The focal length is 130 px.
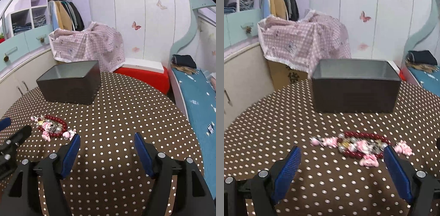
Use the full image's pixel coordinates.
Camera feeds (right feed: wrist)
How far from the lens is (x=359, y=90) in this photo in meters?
0.202

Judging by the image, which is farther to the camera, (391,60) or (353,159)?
(391,60)

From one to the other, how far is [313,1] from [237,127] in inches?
60.60

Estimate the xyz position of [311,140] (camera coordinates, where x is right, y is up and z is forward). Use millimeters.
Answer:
(-28, -45, 179)

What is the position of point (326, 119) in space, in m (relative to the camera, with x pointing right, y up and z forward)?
(-0.009, -0.019, 0.224)

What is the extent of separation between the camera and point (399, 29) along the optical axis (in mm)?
1158

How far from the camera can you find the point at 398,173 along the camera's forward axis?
0.244 ft

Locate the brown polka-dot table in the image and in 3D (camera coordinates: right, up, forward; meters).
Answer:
(322,194), at (-0.014, -0.098, 0.127)

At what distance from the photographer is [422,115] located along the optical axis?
8.52 inches

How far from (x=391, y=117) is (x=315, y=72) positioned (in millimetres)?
154

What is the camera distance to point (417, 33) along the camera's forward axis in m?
1.098

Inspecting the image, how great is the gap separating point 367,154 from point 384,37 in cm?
150.7

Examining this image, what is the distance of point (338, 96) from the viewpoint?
21.3 centimetres

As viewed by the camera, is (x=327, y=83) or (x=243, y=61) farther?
(x=243, y=61)

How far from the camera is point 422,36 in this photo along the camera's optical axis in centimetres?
109.5

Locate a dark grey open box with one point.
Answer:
(353, 93)

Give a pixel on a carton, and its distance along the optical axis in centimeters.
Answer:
(282, 76), 98.9 centimeters

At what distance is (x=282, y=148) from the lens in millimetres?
180

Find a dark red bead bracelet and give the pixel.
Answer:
(364, 135)

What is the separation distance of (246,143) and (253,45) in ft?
2.870

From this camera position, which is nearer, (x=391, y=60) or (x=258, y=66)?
(x=258, y=66)
